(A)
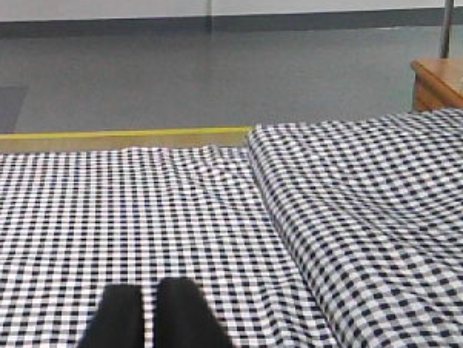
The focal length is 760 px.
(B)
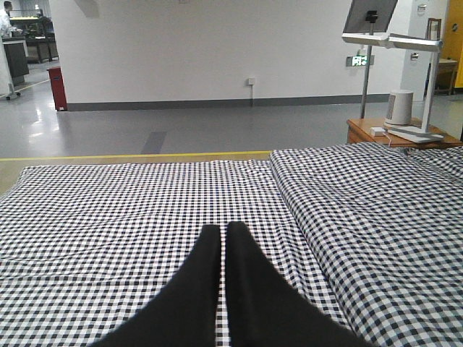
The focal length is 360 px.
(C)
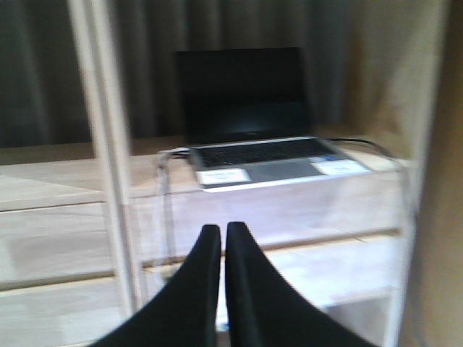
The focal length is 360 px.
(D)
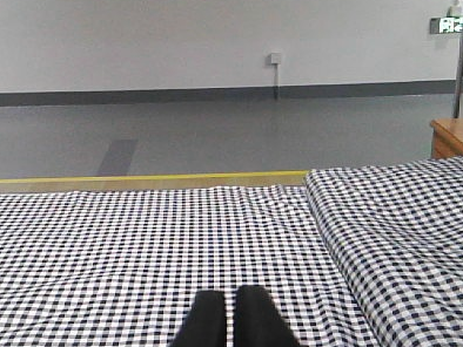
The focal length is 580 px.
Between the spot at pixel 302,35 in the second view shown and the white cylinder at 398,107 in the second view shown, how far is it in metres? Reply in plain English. distance from the white cylinder at 398,107 in the second view shown to the spot at pixel 302,35 in the second view shown is roughly 2.65 m
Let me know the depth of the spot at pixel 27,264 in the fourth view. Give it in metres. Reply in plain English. Measured from the camera, the spot at pixel 27,264 in the fourth view is 1.13 m away.
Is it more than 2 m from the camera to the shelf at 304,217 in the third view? nope
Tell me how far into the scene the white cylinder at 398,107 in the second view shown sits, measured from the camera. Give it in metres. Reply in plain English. By my estimate, the white cylinder at 398,107 in the second view shown is 1.83 m from the camera.
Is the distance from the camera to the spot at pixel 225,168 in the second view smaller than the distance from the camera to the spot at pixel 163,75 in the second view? yep
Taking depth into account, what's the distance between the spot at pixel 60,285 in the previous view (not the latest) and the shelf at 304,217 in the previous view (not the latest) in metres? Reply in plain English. Measured in 3D, the distance from the spot at pixel 60,285 in the previous view (not the latest) to the shelf at 304,217 in the previous view (not the latest) is 0.46 m.
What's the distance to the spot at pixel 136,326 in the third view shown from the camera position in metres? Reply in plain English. From the lens, the spot at pixel 136,326 in the third view shown is about 0.06 m away.
